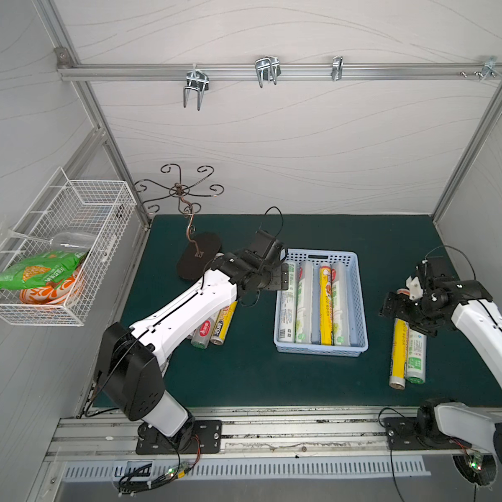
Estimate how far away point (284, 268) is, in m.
0.77
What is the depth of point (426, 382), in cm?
81.9
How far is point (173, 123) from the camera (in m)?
0.95
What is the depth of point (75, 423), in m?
0.77
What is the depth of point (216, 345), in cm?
89.1
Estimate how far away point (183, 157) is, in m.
1.05
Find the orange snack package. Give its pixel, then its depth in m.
(55, 293), 0.636 m
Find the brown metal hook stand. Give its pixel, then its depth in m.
(195, 185), 0.882 m
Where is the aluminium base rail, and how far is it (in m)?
(242, 438), 0.756 m
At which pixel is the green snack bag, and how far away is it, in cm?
(51, 270), 55.4 cm
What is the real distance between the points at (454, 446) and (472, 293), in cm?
43.7
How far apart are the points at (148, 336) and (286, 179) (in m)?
0.82
